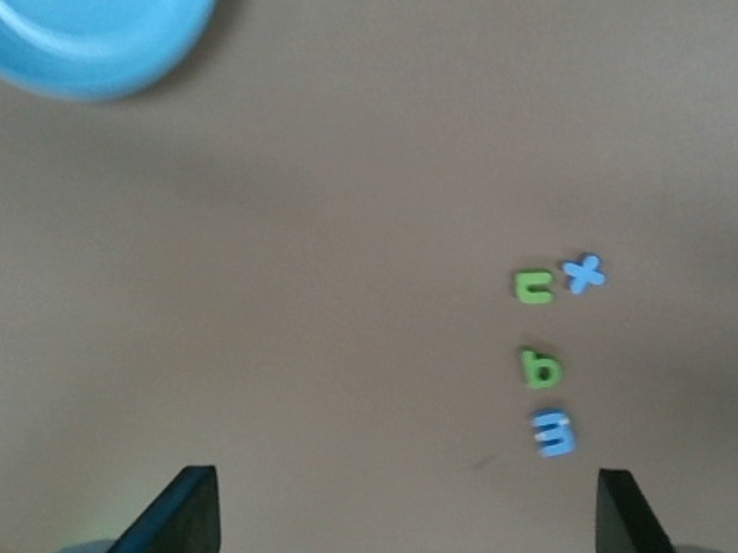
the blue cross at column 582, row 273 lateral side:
right
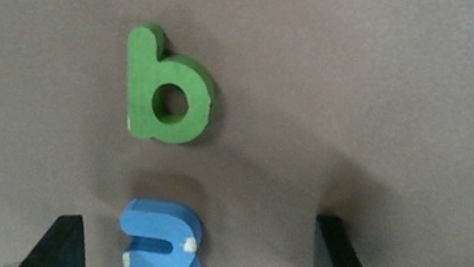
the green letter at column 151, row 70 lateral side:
left
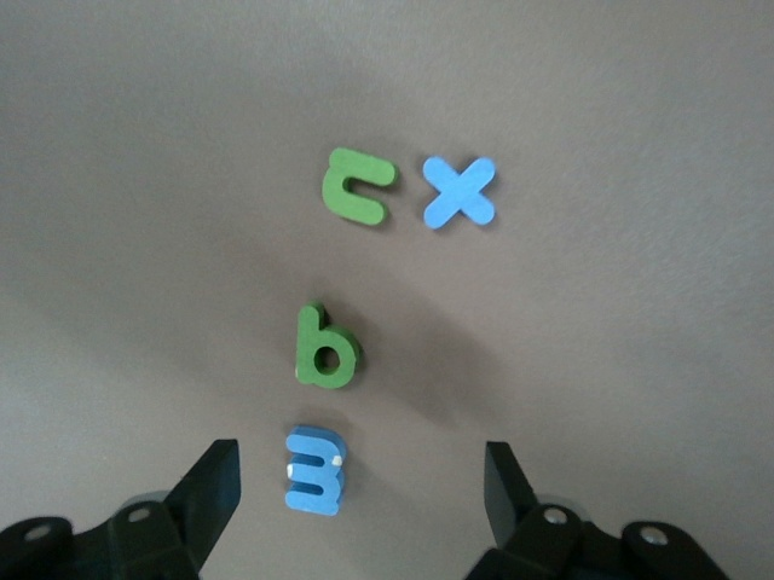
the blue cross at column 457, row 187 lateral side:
right
